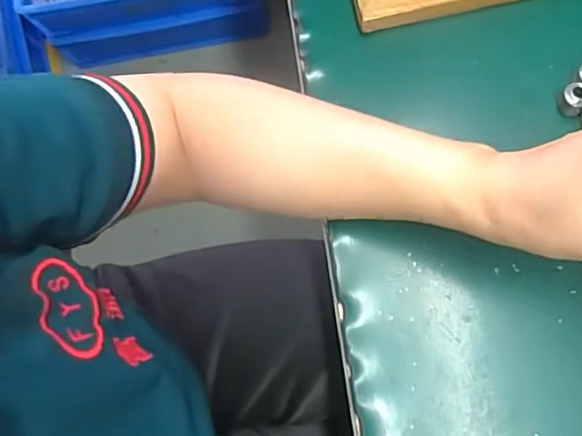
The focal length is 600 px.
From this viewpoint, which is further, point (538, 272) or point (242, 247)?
point (242, 247)

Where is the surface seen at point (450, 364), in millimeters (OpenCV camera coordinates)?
(89, 82, 325)

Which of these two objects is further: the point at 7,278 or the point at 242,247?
the point at 242,247

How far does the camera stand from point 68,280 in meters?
0.285

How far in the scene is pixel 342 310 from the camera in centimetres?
34.1

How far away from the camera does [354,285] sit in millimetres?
342

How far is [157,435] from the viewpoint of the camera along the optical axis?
28.4 centimetres

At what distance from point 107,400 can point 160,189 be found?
0.403ft

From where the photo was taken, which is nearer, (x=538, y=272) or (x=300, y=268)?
(x=538, y=272)

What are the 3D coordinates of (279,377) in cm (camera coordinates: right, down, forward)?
(-0.6, 11.0, 41.6)

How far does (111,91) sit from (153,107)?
0.022 metres

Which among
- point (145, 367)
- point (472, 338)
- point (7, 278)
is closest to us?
point (7, 278)

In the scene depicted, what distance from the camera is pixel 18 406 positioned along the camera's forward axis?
0.792 feet

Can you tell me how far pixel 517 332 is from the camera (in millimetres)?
324

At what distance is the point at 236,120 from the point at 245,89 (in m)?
0.023

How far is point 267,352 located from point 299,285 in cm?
5.1

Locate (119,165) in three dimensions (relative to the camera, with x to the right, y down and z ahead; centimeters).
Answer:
(-8.4, -2.6, 31.3)

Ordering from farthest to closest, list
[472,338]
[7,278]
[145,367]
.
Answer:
1. [472,338]
2. [145,367]
3. [7,278]

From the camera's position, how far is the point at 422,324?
1.090 feet

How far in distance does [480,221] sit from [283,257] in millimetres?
214

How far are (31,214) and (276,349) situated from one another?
0.630 ft

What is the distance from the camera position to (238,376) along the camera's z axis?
1.412 ft

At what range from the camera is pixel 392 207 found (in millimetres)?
302
